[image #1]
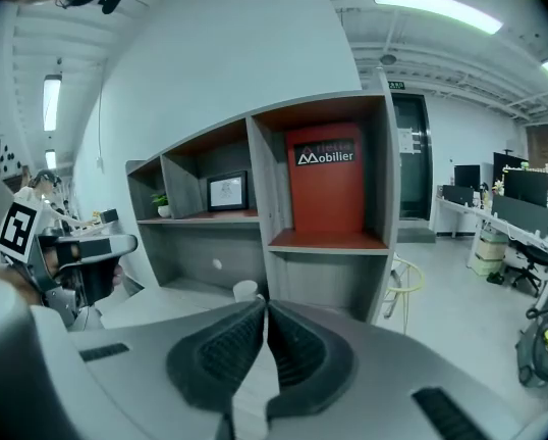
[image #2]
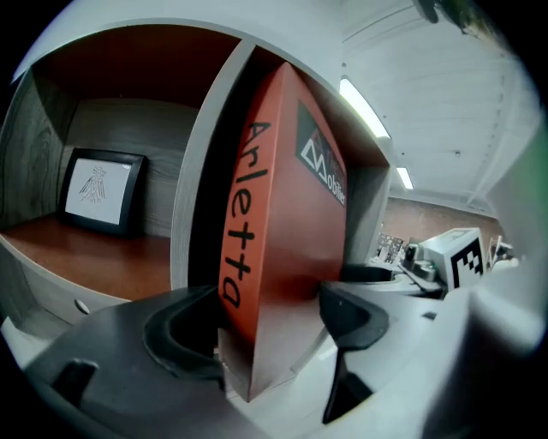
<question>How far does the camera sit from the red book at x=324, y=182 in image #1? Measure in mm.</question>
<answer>From where the picture was taken, the red book at x=324, y=182 in image #1 is about 343 mm away.</answer>
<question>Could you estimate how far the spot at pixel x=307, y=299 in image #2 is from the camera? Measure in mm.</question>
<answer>The spot at pixel x=307, y=299 in image #2 is at a depth of 81 mm.</answer>
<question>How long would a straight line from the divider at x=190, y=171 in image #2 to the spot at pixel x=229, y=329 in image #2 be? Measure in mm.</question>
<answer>Between the divider at x=190, y=171 in image #2 and the spot at pixel x=229, y=329 in image #2, the distance is 97 mm.</answer>
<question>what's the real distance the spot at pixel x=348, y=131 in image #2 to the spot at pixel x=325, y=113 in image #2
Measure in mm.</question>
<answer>The vector from the spot at pixel x=348, y=131 in image #2 to the spot at pixel x=325, y=113 in image #2 has a length of 45 mm.</answer>
